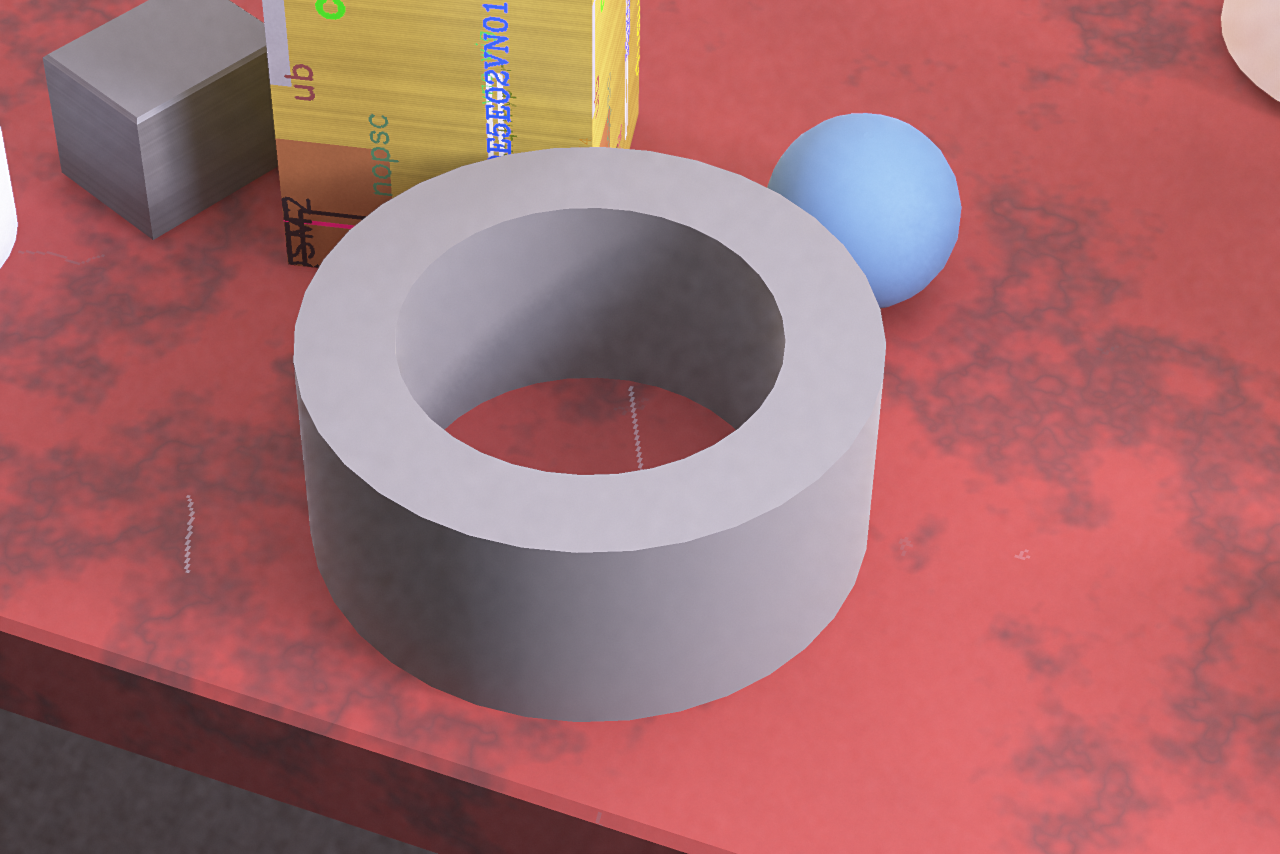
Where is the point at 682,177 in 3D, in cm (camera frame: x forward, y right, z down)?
(59.8, 0.9, -5.1)

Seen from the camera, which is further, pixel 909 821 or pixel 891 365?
pixel 891 365

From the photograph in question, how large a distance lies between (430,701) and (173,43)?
177 millimetres

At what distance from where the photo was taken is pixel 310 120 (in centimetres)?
61.8

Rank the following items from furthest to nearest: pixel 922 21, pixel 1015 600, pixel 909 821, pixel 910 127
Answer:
pixel 922 21
pixel 910 127
pixel 1015 600
pixel 909 821

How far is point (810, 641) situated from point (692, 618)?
0.039 m

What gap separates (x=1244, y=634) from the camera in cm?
57.5

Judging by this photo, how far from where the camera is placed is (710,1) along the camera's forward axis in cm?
72.1

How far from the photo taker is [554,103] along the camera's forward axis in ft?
1.982

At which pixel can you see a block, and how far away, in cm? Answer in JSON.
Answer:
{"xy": [164, 109], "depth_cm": 63.4}

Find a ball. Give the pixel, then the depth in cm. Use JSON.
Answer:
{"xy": [876, 198], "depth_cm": 61.1}

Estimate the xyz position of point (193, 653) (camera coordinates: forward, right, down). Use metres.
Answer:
(0.568, -0.087, 0.044)

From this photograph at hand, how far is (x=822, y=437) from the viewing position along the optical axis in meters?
0.545

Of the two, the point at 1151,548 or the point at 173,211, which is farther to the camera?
the point at 173,211

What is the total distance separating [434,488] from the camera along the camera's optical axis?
534 millimetres

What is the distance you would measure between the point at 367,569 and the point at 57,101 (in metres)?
0.161

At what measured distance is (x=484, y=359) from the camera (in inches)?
24.04

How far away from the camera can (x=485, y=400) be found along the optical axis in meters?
0.619

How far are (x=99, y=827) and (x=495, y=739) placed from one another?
898 millimetres
